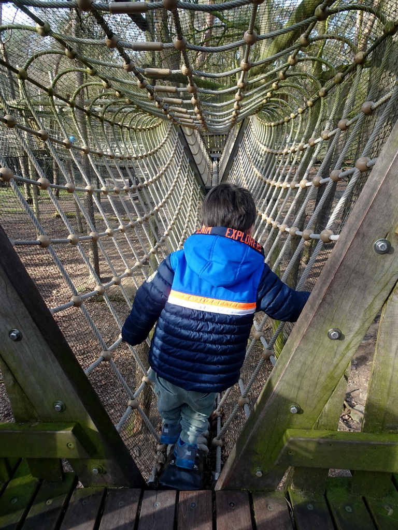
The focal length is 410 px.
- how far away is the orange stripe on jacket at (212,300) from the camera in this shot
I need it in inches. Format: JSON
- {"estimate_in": 48.1}
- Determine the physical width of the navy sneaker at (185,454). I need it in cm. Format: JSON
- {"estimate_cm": 7.8}
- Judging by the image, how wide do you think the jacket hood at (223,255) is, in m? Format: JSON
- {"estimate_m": 0.229}
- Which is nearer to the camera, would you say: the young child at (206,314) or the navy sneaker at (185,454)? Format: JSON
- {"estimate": "young child"}
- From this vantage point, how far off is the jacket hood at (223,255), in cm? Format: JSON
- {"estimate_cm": 119.2}
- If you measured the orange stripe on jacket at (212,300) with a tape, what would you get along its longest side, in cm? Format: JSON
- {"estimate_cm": 25.5}
